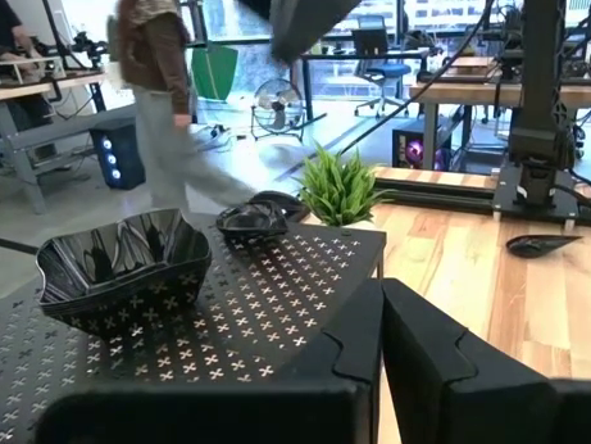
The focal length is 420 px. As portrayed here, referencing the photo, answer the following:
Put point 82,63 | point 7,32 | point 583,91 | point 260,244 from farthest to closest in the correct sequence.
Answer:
1. point 82,63
2. point 7,32
3. point 583,91
4. point 260,244

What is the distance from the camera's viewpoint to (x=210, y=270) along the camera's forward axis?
1.004ft

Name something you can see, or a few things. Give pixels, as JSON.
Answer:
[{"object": "wavy-edged square dish", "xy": [123, 270]}]

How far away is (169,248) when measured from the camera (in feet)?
0.993

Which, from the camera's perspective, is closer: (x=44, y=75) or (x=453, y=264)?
(x=453, y=264)

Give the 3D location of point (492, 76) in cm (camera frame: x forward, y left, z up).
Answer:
(189.1, -94.3, 69.6)

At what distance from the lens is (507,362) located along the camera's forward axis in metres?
0.060

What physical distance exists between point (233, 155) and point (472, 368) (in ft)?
13.443

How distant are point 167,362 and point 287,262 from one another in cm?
10.7

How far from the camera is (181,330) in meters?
0.247

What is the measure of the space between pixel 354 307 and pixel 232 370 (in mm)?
147

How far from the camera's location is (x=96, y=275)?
11.56 inches

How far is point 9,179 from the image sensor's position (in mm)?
3501

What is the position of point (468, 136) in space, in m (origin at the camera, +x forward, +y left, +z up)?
(3.008, -1.305, 0.643)

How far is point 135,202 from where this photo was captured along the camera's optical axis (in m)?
3.291

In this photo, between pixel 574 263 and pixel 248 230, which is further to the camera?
pixel 574 263

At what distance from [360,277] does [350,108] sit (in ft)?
16.131

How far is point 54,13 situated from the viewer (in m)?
3.726
